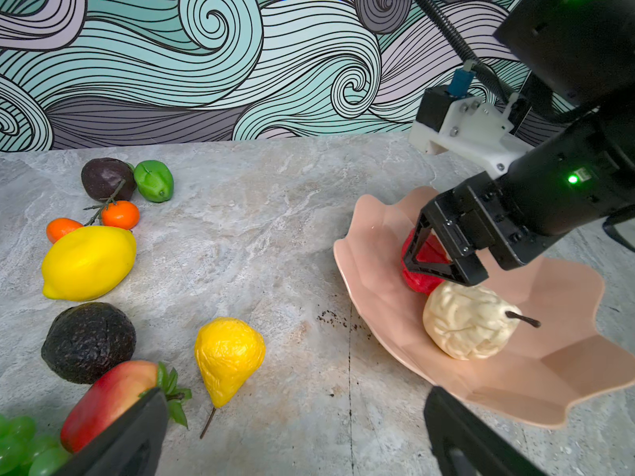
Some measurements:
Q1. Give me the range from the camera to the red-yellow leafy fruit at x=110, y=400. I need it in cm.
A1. 16.1

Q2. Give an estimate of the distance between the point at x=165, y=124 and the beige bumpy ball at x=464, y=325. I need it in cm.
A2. 58.4

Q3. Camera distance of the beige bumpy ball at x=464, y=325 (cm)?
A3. 22.7

